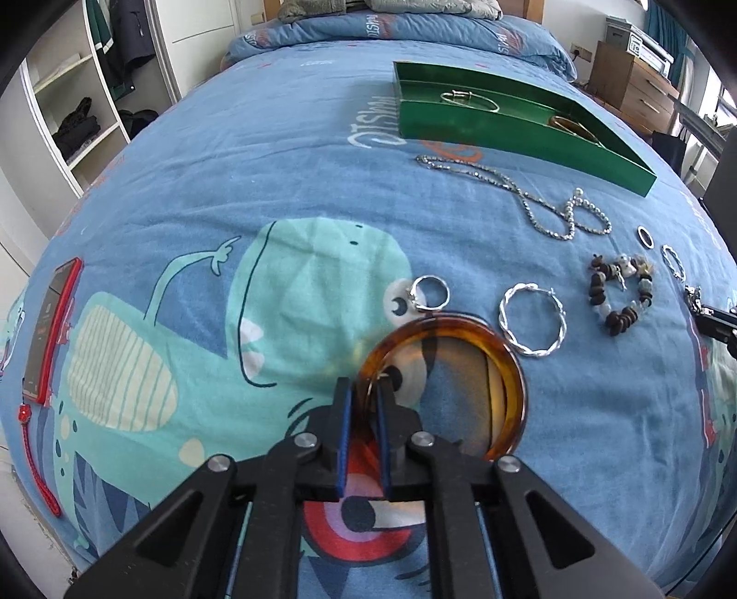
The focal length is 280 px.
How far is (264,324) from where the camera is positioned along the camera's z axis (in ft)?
0.433

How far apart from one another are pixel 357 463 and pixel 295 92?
16.80 inches

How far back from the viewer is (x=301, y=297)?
13.6 cm

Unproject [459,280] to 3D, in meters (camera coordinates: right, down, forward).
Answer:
(0.047, -0.015, 0.136)

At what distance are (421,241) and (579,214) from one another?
0.132m

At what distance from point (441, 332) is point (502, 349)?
1.15 inches

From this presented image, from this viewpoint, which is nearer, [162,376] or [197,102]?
[162,376]

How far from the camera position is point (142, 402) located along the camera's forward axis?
0.114 m

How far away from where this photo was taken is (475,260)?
141mm

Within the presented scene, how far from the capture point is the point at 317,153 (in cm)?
19.4

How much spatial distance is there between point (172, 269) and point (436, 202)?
174mm

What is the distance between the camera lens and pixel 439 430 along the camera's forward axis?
0.107 meters

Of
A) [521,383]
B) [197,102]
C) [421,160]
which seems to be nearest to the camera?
[521,383]

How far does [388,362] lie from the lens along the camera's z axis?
0.121 meters

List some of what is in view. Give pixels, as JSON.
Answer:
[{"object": "wooden dresser", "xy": [636, 88]}, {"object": "amber bangle", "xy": [502, 369]}, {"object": "red-cased phone", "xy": [50, 323]}, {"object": "small silver ring", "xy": [429, 293]}]

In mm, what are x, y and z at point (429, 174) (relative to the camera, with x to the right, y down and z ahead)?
(45, -93, 175)

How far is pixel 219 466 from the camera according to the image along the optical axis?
0.062 meters
